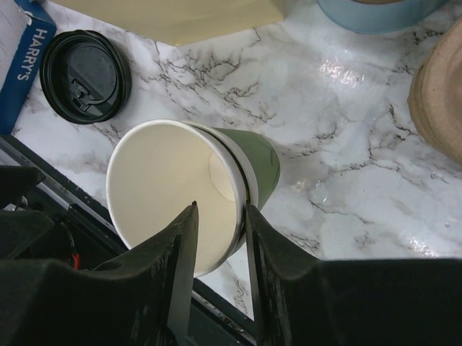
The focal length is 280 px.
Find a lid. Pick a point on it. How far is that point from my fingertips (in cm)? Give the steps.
Where the fingertips would meet: pixel (221, 212), depth ≈ 14.9 cm
Lid: pixel (85, 76), depth ≈ 30.0 cm
Forward = object depth - fingertip depth = 30.0 - 14.9 = 15.1 cm
Right of the fingertips ≈ -15.2 cm
Down from the fingertips ≈ -12.5 cm
Straight-line distance = sqrt(forward^2 + right^2 + down^2) = sqrt(15.1^2 + (-15.2)^2 + (-12.5)^2) = 24.8 cm
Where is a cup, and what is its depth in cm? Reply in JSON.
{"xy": [169, 163], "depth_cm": 19.3}
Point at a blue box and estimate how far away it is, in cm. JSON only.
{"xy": [27, 29], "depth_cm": 31.1}
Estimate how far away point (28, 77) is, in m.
0.36
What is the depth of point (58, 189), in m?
0.39
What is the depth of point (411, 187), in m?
0.22
